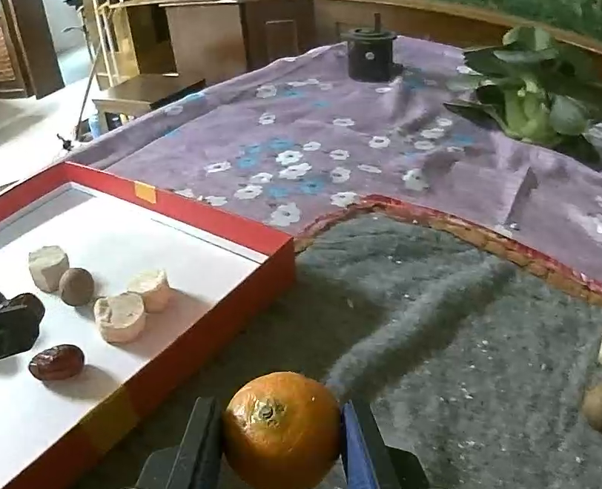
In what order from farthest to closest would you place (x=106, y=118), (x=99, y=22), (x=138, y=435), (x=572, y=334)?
(x=99, y=22) > (x=106, y=118) > (x=572, y=334) > (x=138, y=435)

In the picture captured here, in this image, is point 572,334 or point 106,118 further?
point 106,118

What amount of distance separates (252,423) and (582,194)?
0.365m

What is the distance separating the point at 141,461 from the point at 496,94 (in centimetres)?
44.8

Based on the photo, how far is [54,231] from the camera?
324 millimetres

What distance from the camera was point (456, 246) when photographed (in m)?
0.283

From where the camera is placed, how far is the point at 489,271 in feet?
0.854

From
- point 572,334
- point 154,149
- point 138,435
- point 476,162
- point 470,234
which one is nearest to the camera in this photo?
point 138,435

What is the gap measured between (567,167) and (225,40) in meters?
1.463

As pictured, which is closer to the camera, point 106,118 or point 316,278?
point 316,278

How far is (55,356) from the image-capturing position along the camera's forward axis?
0.655 ft

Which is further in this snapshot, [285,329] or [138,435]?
[285,329]

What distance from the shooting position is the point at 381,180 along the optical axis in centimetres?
36.3

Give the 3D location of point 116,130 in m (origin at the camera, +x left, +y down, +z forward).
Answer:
(0.201, -0.129, 0.465)

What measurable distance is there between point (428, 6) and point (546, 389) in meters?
1.313

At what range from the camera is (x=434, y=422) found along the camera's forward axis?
0.192 metres

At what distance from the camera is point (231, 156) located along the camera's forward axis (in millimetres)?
414

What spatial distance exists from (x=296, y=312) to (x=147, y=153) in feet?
0.888

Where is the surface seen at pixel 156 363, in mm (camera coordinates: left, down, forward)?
(62, 51, 184)

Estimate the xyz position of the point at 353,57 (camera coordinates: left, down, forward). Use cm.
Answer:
(-6.9, -24.4, 55.8)

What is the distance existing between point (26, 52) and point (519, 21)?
3567 millimetres

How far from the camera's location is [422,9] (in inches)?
48.20

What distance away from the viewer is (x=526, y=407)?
0.641 ft
